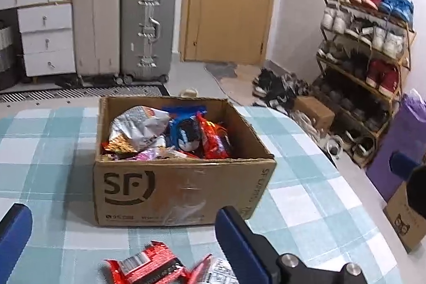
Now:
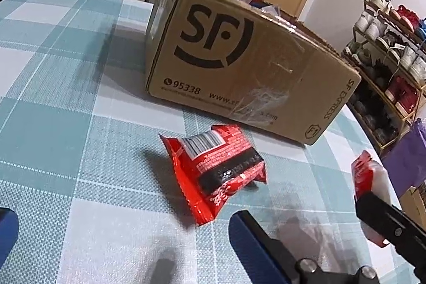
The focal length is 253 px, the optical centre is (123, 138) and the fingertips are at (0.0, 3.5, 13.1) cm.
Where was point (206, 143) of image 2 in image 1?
[134, 264]
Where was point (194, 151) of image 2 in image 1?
[126, 270]
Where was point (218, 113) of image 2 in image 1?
[154, 225]
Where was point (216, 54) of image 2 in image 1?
[134, 196]
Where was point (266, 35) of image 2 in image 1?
[167, 175]
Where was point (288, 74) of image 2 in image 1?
[198, 191]
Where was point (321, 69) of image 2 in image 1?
[228, 176]
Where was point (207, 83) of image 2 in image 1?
[137, 212]
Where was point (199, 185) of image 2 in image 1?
out of view
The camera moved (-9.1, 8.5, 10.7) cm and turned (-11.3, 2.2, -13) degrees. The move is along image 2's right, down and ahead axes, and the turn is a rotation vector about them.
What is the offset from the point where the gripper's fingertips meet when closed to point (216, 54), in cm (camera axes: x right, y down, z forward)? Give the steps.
Match in image 1: (134, 196)
Lens distortion: too large to triangulate
Depth ~ 20.6 cm
Right of the camera ~ 8.3 cm
Down from the camera ~ -7.5 cm
From the fingertips = (right, down, depth) - fingertips = (8.3, -7.5, 20.6) - (0.0, 3.5, 13.1) = (8.3, -11.0, 7.5) cm
Between the fingers? no
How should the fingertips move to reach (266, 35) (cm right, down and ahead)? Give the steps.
Match in image 1: (167, 175)
Lens distortion: too large to triangulate
Depth ~ 18.1 cm
Right of the camera ~ 12.5 cm
Down from the camera ~ -8.9 cm
From the fingertips = (right, down, depth) - fingertips = (12.5, -8.9, 18.1) - (0.0, 3.5, 13.1) = (12.5, -12.4, 5.0) cm
Between the fingers? no
